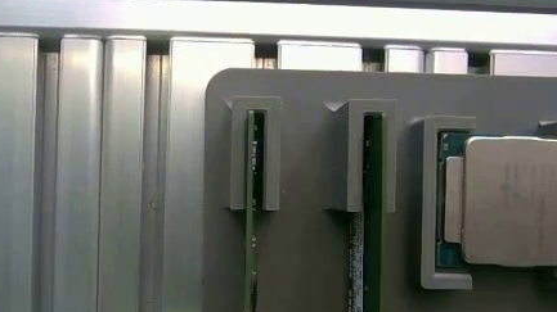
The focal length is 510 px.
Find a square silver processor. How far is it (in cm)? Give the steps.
Pixel: (519, 179)
Edges: (517, 266), (521, 138)
Size in the image = sqrt((521 - 517)**2 + (266 - 138)**2) = 128 px
True size ~ 4.3 cm
Distance = focal length * true size / size in the image = 510 * 4.3 / 128 = 17.1 cm
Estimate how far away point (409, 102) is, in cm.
18.0
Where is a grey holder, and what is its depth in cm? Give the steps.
Pixel: (347, 159)
Edges: (361, 99), (361, 211)
Size in the image = 211 - 99 = 112 px
True size ~ 3.5 cm
Distance = focal length * true size / size in the image = 510 * 3.5 / 112 = 15.9 cm
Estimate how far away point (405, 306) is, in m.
0.18
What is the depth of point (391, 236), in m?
0.18
